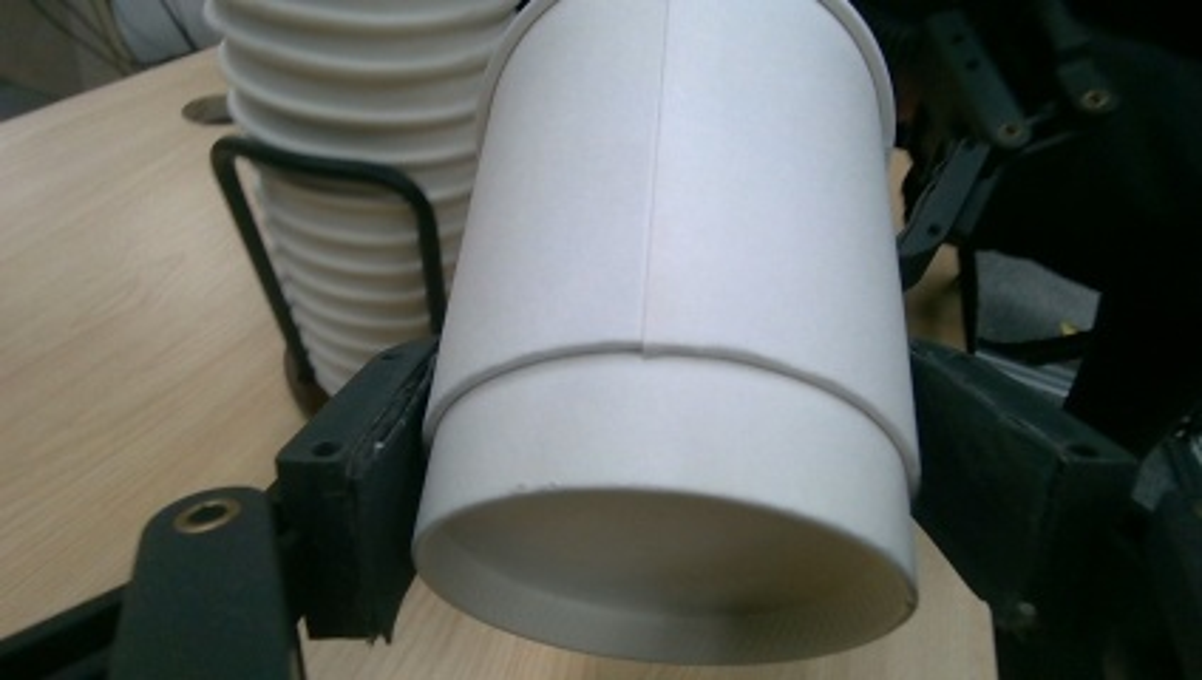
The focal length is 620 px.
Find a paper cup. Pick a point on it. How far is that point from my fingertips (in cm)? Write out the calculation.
Where the fingertips would meet: pixel (654, 381), depth ≈ 11.4 cm
Paper cup: pixel (673, 474), depth ≈ 5.5 cm
Ahead = object depth − fingertip depth = 5.5 − 11.4 = -5.9 cm
Right of the fingertips ≈ -0.3 cm
Down from the fingertips ≈ 0.5 cm
Distance = √(ahead² + right² + down²) = √((-5.9)² + (-0.3)² + 0.5²) = 5.9 cm
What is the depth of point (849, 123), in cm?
8.5
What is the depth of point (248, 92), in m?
0.167
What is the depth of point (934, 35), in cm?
16.8
